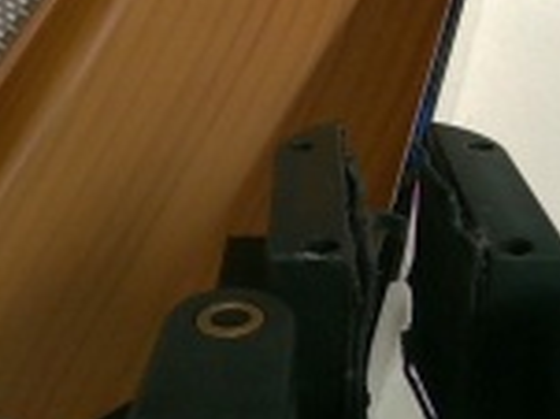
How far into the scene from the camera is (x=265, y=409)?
0.06 metres

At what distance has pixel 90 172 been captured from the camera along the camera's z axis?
14.1 cm

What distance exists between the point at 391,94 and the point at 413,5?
20 mm

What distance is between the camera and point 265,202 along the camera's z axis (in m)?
0.15

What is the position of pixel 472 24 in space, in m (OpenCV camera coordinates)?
(0.039, -0.038, 0.160)

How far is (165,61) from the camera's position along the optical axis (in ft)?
0.48

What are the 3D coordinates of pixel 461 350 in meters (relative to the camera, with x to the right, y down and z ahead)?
(0.018, 0.014, 0.080)

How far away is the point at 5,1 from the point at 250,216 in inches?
2.32

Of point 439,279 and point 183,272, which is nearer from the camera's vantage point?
point 439,279

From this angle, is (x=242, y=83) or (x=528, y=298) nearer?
(x=528, y=298)

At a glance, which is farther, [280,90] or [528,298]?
[280,90]

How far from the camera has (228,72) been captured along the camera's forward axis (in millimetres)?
149

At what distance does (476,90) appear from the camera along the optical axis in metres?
0.16

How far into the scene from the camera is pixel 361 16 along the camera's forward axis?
156 mm

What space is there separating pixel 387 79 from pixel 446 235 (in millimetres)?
74

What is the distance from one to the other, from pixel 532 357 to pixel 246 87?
0.09m

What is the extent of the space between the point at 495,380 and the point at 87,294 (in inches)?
3.13

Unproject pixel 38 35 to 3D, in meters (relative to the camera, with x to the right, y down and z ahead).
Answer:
(-0.039, -0.029, 0.132)

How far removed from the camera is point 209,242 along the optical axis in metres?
0.14

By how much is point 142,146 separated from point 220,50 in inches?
0.92

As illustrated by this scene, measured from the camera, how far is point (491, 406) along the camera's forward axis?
7.9cm
